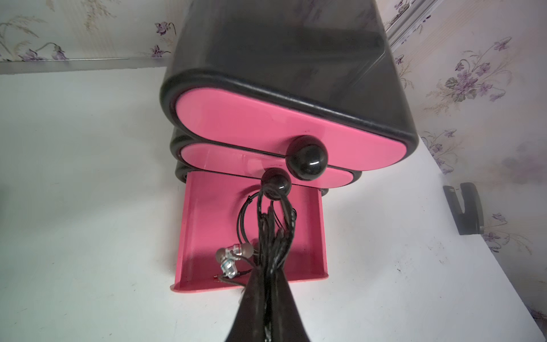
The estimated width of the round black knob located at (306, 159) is 0.029 m.
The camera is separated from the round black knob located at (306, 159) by 0.128 m.
